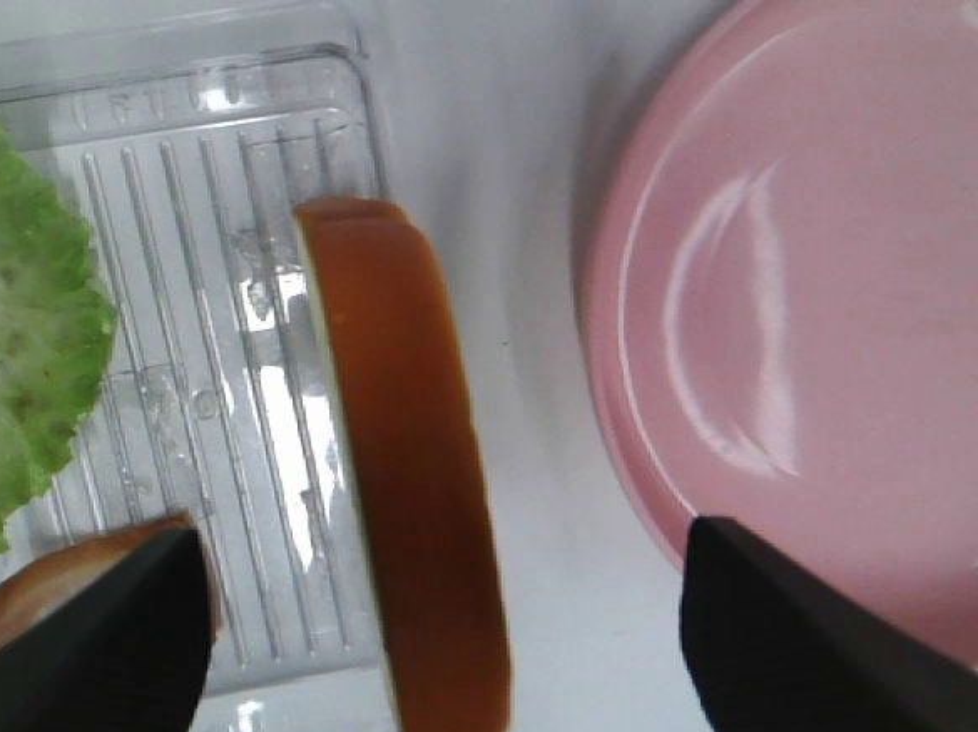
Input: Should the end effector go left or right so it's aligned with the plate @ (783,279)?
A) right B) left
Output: A
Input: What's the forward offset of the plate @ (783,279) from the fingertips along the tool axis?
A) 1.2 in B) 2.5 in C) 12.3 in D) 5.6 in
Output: D
